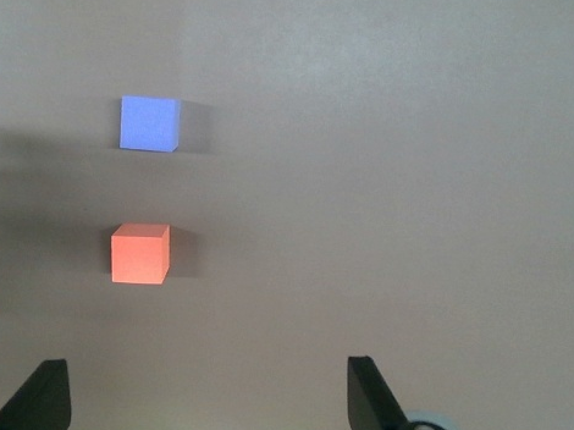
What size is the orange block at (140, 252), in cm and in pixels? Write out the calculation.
True size: about 7.6 cm
Endpoints: (140, 224), (140, 282)
Apparent size = 282 - 224 = 58 px
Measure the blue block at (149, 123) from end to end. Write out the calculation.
True size: about 6.6 cm
Endpoints: (121, 121), (179, 126)
Apparent size = sqrt((179 - 121)^2 + (126 - 121)^2) = 58 px
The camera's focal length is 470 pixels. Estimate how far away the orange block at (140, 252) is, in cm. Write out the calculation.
Depth = focal length * true size / apparent size = 470 * 7.6 / 58 = 61.6 cm
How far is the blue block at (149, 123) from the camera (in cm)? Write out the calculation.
Depth = focal length * true size / apparent size = 470 * 6.6 / 58 = 53.5 cm
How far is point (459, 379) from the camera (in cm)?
67.5
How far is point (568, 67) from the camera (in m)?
0.583
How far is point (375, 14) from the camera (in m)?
0.574
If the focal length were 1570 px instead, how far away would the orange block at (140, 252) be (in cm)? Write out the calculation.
Depth = focal length * true size / apparent size = 1570 * 7.6 / 58 = 205.7 cm
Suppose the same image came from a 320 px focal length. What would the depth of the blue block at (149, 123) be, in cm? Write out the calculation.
Depth = focal length * true size / apparent size = 320 * 6.6 / 58 = 36.4 cm
